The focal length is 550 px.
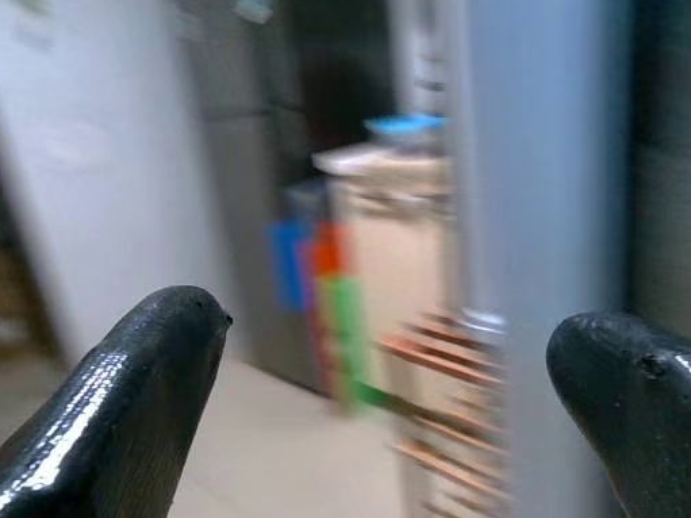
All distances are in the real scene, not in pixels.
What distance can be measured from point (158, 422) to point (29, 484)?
18 millimetres

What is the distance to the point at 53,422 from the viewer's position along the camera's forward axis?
6.1 cm

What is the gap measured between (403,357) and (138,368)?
0.690 m

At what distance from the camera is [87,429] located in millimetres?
61

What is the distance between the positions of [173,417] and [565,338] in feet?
0.222

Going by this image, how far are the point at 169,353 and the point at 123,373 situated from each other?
0.010m

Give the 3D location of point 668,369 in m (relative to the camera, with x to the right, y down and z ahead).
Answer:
(0.043, 0.015, 0.072)

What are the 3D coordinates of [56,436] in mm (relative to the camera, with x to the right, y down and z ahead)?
(-32, 20, 60)

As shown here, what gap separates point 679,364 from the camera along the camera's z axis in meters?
0.071

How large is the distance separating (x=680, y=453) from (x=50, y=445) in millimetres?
76

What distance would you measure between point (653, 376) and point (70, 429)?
0.243ft

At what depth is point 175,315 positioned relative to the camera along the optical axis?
0.282 feet

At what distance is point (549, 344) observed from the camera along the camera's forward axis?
10.5 centimetres

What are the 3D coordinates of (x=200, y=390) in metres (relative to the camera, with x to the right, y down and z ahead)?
(-0.024, 0.022, 0.090)

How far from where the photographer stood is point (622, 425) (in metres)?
0.080

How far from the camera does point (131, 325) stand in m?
0.082

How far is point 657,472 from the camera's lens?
7.3 cm

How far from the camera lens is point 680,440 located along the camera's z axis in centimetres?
6.8
